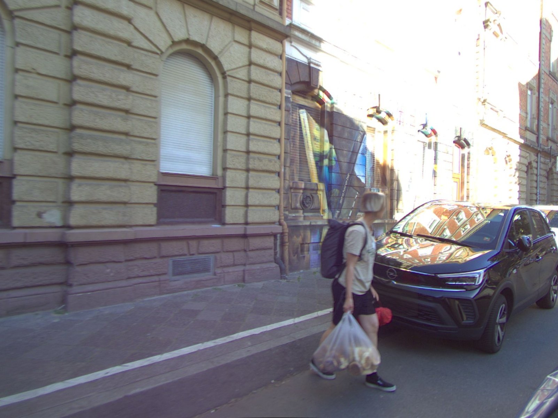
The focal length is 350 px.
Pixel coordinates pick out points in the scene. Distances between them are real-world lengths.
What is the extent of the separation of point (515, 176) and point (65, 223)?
1823 cm

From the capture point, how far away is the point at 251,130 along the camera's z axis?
6089 mm

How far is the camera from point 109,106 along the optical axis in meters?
4.64

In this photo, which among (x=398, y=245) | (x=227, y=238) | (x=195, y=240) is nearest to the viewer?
(x=398, y=245)

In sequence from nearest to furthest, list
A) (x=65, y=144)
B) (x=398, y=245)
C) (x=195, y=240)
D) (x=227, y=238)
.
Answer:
1. (x=398, y=245)
2. (x=65, y=144)
3. (x=195, y=240)
4. (x=227, y=238)

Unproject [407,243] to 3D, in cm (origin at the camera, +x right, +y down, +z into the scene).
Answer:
(154, 40, 415)

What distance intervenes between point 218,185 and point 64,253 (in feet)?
8.03

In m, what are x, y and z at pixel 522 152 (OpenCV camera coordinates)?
(11.97, -2.68, 16.92)

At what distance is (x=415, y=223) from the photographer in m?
4.80

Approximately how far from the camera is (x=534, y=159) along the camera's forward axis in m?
18.2

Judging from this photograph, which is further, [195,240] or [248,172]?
[248,172]

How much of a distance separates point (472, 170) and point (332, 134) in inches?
317

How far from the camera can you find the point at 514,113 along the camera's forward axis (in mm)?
16143

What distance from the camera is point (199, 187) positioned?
5.71 metres

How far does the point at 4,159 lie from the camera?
13.7 feet

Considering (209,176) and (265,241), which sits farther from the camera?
(265,241)

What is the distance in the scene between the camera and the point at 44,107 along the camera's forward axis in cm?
433

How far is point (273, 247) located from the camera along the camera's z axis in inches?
255

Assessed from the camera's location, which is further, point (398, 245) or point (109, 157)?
point (109, 157)

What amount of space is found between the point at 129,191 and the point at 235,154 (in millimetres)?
1884

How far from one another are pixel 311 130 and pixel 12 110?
5426 mm

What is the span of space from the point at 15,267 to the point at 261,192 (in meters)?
3.67

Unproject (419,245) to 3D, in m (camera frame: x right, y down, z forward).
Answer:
(1.62, 0.41, 4.02)
